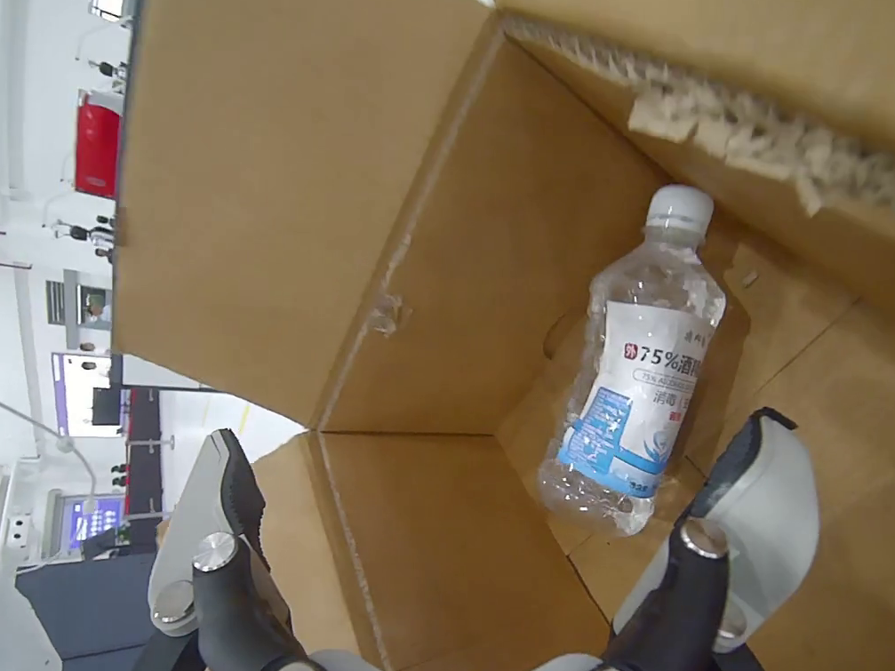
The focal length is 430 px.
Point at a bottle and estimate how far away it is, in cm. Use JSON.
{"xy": [655, 304], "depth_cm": 18.7}
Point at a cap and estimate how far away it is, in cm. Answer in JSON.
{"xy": [678, 206], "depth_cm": 18.6}
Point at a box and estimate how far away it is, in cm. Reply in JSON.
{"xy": [366, 232], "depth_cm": 19.7}
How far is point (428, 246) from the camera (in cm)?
20.7
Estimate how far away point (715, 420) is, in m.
0.23
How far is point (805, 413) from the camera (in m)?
0.20
